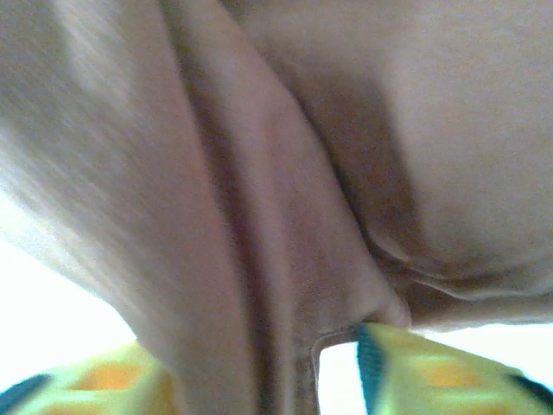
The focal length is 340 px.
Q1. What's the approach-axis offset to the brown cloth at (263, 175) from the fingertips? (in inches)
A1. 0.3 inches

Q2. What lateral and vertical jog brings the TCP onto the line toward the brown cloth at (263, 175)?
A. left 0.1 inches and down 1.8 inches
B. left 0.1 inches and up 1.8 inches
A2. B

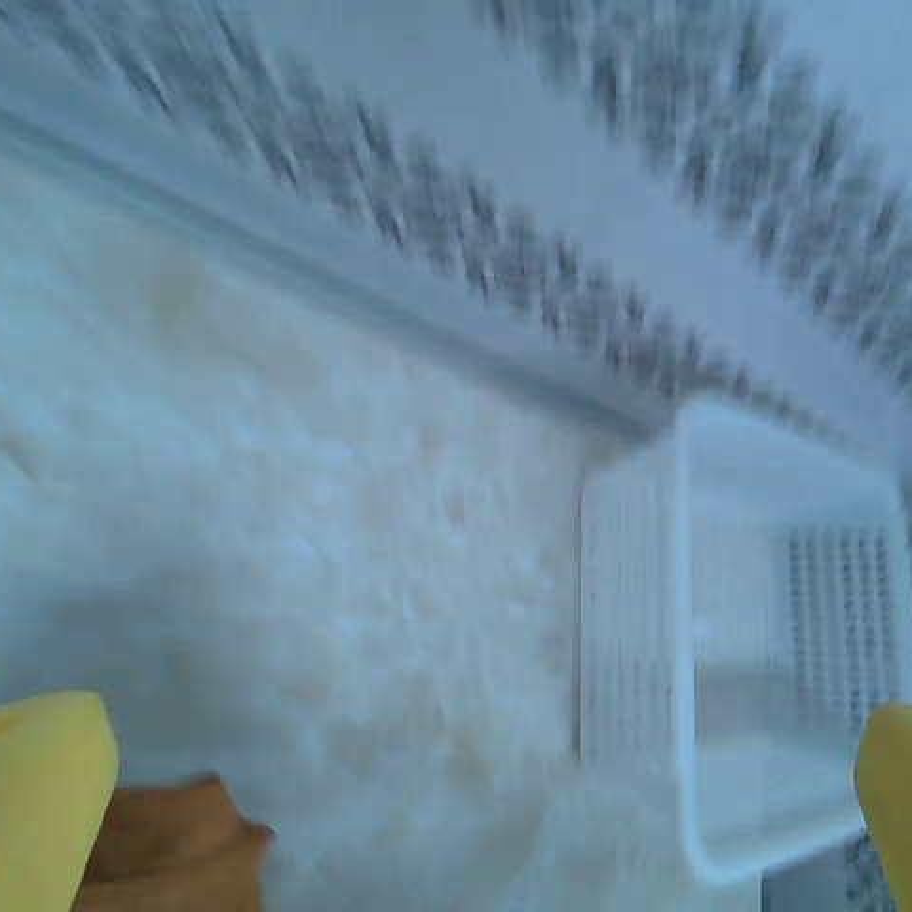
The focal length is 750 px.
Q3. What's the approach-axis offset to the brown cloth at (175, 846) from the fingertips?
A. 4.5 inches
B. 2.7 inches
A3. B

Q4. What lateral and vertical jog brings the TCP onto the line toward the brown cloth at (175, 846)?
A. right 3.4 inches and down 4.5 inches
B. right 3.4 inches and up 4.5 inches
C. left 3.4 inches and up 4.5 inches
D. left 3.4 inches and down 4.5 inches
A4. D

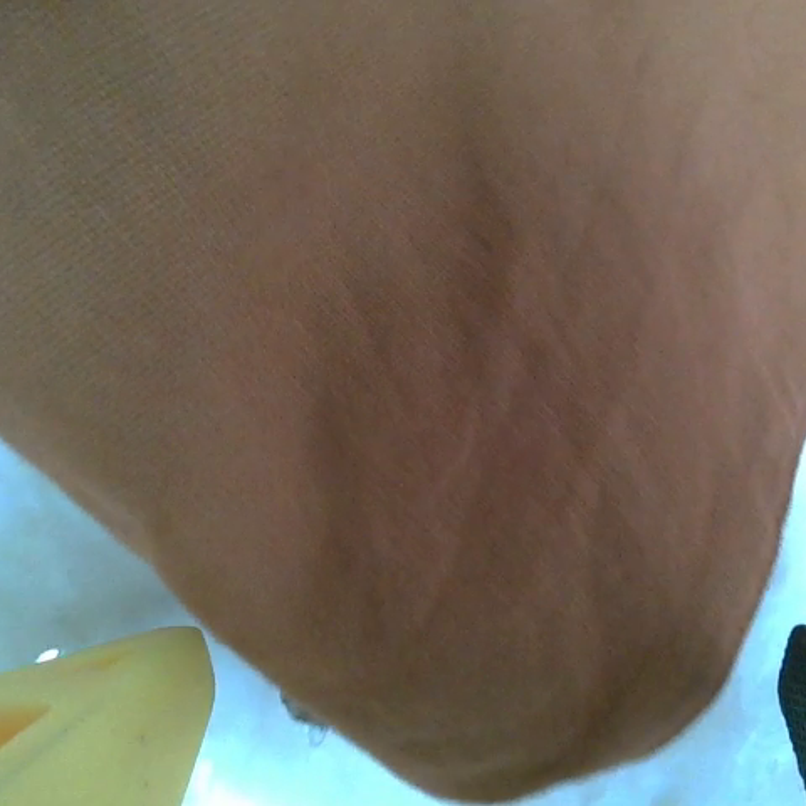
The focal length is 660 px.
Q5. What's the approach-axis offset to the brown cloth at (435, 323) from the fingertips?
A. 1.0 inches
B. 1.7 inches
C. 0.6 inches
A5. A

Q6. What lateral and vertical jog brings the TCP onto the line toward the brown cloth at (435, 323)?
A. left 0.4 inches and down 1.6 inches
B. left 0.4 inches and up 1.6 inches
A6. B

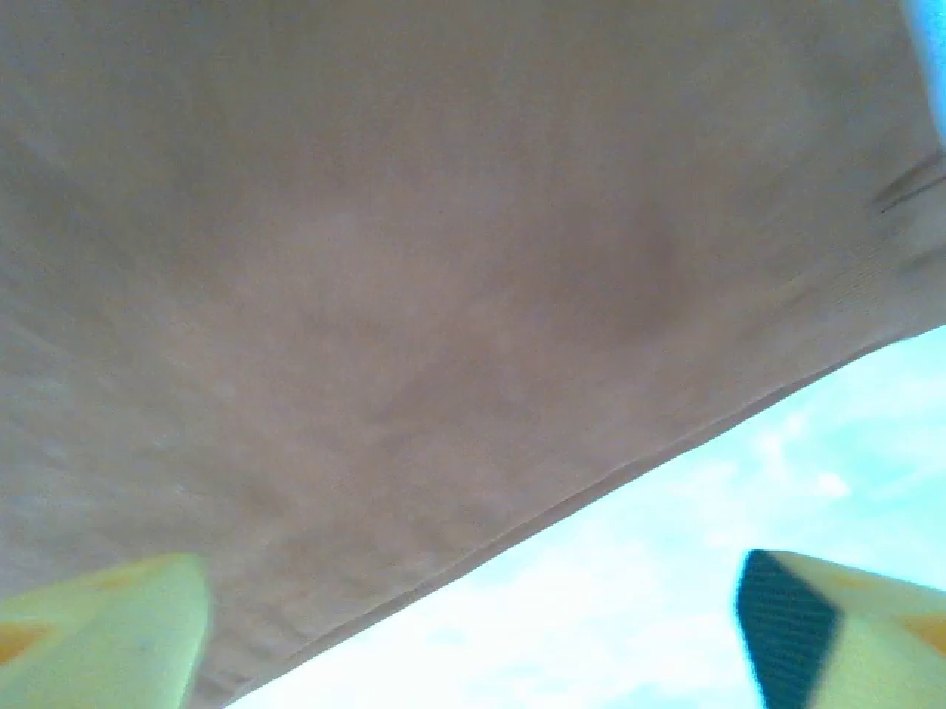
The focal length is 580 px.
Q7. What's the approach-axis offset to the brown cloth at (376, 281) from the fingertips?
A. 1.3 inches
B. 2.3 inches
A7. B

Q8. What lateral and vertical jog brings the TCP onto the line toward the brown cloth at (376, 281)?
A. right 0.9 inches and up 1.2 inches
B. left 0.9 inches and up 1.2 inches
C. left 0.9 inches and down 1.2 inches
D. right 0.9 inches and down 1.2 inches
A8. B

